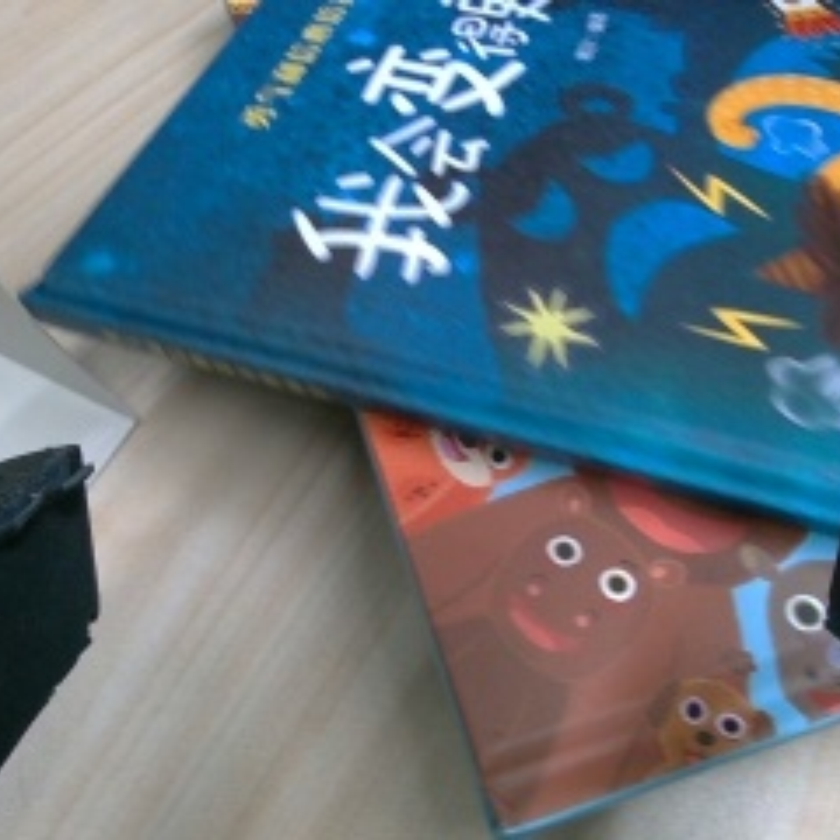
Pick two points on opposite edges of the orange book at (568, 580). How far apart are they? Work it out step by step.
True size ≈ 5.8 cm
Endpoints: (430, 626), (756, 518)
Size in the image = √((756 − 430)² + (626 − 518)²) = 343 px
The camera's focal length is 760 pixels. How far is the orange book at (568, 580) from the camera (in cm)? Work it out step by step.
Depth = focal length × true size ÷ size in the image = 760 × 5.8 ÷ 343 = 12.9 cm
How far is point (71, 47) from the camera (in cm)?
26.3
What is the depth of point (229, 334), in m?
0.145
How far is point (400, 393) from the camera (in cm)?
13.7
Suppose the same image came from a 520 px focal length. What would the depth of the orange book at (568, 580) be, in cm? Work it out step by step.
Depth = focal length × true size ÷ size in the image = 520 × 5.8 ÷ 343 = 8.8 cm
